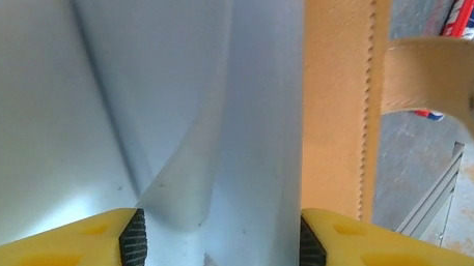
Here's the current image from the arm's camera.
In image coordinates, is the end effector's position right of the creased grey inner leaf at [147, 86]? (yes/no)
yes
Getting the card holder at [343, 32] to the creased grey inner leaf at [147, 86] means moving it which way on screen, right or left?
left
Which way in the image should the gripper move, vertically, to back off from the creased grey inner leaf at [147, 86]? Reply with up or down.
down
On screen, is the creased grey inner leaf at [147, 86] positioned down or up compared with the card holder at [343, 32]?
down
